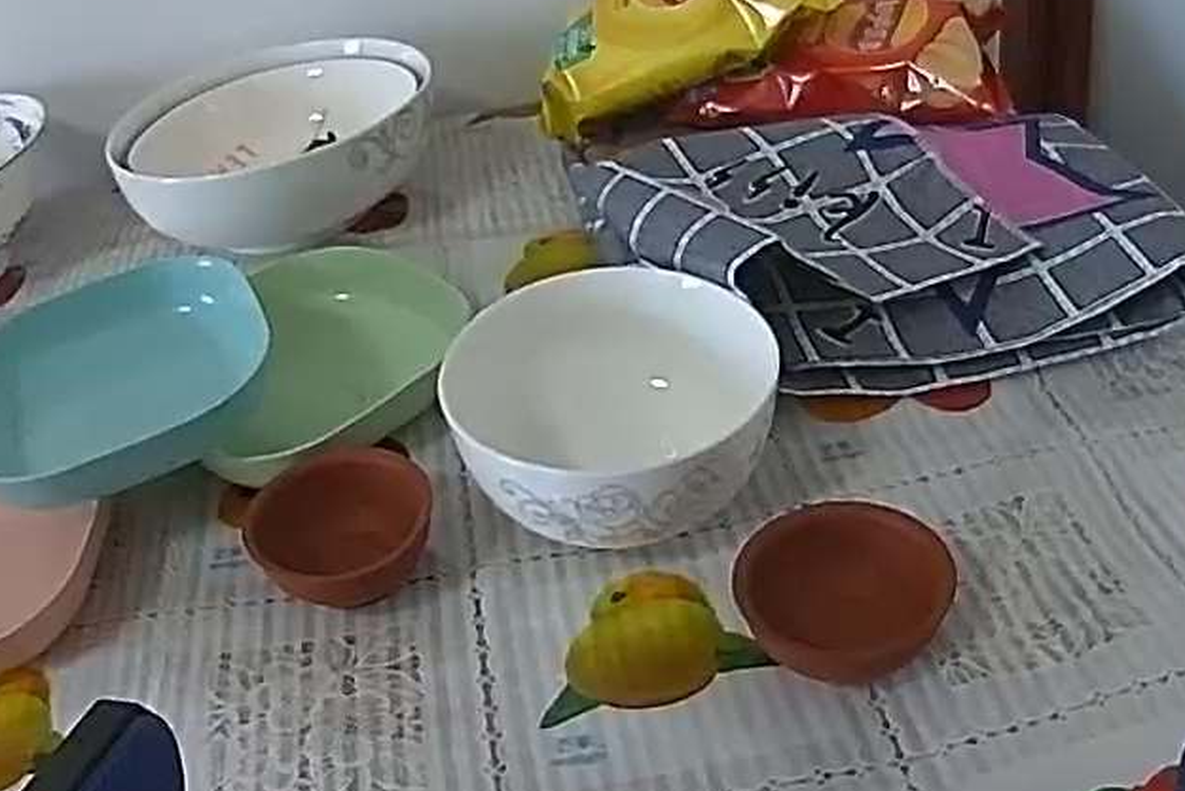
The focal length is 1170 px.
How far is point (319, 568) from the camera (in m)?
0.408
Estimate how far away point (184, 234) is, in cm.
58.4
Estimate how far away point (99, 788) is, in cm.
9.1
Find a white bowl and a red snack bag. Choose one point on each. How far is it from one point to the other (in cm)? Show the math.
White bowl: at (611, 403), depth ≈ 45.9 cm
Red snack bag: at (905, 52), depth ≈ 62.6 cm
Offset across the image ≈ 24.5 cm
Depth offset = 62.6 - 45.9 = 16.7 cm
Straight-line distance = √(offset across the image² + depth offset²) = √(24.5² + 16.7²) = 29.7 cm
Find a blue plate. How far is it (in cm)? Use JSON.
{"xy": [105, 386], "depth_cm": 46.4}
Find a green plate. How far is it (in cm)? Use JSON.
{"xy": [357, 327], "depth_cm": 54.4}
